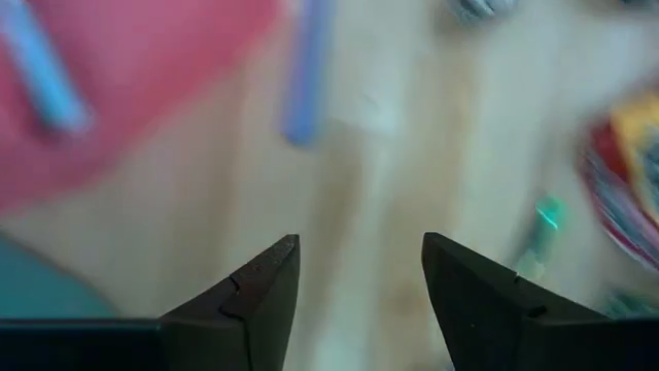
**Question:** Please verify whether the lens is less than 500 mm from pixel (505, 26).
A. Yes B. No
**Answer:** A

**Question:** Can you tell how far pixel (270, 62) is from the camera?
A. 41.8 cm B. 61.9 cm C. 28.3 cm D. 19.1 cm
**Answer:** D

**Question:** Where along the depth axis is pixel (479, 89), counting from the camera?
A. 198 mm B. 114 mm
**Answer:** A

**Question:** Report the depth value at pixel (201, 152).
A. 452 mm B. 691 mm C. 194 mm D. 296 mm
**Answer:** C

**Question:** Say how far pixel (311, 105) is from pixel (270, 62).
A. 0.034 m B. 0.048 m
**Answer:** A

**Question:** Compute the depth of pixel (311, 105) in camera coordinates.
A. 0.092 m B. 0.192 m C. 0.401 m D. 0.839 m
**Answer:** B

